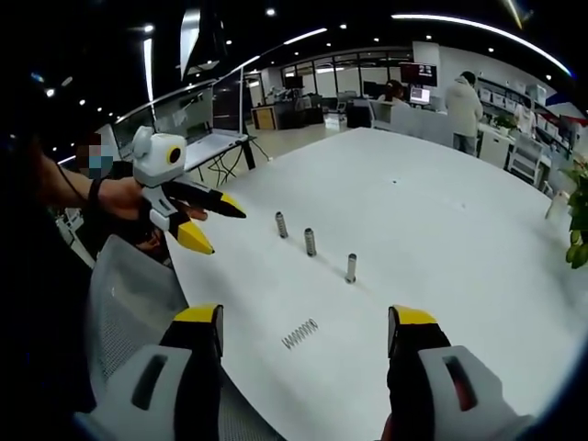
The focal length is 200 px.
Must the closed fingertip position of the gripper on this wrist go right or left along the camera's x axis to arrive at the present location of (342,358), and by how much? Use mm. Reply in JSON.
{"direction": "right", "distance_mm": 48}

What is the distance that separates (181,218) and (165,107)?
21.315 ft

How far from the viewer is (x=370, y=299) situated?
10.38 inches

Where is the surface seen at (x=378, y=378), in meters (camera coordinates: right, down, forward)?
(0.095, 0.191, 0.170)

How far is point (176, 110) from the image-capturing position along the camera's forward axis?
13.828ft

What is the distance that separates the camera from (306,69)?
476.8cm

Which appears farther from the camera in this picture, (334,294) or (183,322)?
(334,294)

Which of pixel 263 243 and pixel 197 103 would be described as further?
pixel 197 103

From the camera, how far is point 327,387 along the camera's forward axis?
17.5 cm

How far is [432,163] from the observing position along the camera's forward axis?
60.2 cm

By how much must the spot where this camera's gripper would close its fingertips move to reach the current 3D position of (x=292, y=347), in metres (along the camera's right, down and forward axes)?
(-0.016, 0.104, 0.099)

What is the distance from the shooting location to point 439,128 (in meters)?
0.916

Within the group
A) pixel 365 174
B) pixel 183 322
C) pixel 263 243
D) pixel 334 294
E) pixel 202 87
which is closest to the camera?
pixel 183 322

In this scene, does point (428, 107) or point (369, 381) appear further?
point (428, 107)

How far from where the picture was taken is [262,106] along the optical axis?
4.536 metres

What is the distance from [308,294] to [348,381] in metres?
0.149

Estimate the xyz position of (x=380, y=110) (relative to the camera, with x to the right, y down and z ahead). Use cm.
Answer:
(92.0, -132.2, 184.8)

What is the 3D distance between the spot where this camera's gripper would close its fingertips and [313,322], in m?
0.148

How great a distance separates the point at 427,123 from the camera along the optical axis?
0.948 m

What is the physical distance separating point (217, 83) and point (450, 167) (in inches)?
39.06

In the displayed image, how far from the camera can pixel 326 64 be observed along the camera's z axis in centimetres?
454.5

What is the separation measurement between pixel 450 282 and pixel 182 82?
6.886 m

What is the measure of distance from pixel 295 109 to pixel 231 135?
4.835m

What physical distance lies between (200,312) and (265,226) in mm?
359

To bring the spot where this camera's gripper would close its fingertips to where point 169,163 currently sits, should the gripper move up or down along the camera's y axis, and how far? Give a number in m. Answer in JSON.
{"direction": "up", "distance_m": 0.143}

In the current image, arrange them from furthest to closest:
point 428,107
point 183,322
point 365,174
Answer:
point 428,107, point 365,174, point 183,322

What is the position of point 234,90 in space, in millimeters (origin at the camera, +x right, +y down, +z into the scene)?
(-218, -437, 498)
